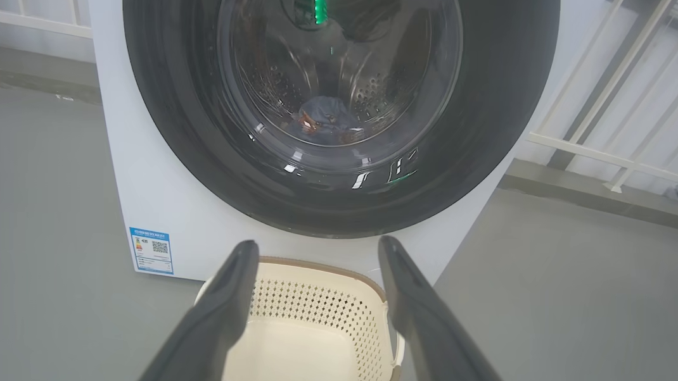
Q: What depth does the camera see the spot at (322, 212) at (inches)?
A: About 18.3in.
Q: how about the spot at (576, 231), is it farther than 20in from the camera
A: Yes.
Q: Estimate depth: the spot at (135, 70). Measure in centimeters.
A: About 36.6cm.
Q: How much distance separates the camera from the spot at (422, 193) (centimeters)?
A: About 45.3cm.
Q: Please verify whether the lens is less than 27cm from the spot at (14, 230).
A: No.
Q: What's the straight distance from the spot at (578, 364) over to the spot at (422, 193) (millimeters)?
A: About 626mm.
